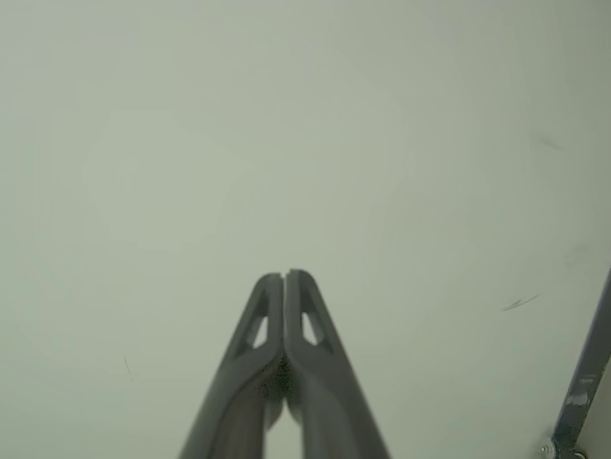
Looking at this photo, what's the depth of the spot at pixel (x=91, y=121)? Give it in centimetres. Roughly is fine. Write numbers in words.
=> seventy-one centimetres
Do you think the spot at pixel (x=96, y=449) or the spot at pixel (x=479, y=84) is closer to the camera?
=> the spot at pixel (x=479, y=84)
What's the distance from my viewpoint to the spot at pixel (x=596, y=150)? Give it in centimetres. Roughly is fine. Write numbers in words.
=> seventy-seven centimetres
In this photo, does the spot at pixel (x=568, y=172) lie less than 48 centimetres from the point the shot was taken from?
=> no
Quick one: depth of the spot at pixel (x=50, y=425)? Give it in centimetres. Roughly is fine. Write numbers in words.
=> ninety-three centimetres
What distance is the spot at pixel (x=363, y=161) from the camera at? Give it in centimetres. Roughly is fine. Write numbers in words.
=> seventy-six centimetres
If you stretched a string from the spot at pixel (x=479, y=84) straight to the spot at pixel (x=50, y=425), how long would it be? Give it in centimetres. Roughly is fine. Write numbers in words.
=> one hundred two centimetres
